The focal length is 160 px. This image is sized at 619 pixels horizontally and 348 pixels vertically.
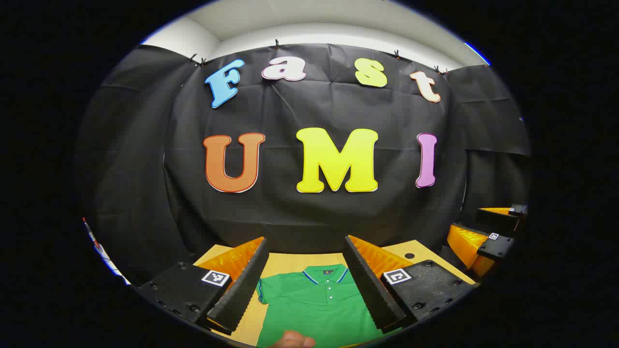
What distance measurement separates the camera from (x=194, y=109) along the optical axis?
554 millimetres

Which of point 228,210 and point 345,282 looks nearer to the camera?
point 345,282

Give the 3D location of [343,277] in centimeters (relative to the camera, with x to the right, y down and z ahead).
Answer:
(12.5, 41.6, 43.9)

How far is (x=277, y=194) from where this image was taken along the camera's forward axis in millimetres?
597

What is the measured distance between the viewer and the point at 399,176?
24.24 inches

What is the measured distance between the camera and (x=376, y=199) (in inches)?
24.20

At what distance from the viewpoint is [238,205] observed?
594mm

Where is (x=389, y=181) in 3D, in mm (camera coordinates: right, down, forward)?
(352, 22, 613)

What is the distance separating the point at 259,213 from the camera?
1.963ft

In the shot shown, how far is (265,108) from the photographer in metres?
0.596

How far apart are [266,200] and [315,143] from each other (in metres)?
0.320

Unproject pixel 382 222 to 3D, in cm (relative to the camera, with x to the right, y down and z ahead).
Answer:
(33.5, 23.7, 61.9)

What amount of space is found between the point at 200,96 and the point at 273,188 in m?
0.686

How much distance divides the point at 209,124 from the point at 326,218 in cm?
71.9

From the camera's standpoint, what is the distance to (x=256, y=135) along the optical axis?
0.594 meters

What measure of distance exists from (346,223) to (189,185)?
73.3cm

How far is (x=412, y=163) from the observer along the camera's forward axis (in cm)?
60.1

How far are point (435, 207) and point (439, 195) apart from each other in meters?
0.071

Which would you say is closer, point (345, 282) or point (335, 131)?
point (345, 282)

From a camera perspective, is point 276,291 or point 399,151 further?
point 399,151

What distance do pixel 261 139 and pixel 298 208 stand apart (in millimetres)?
350
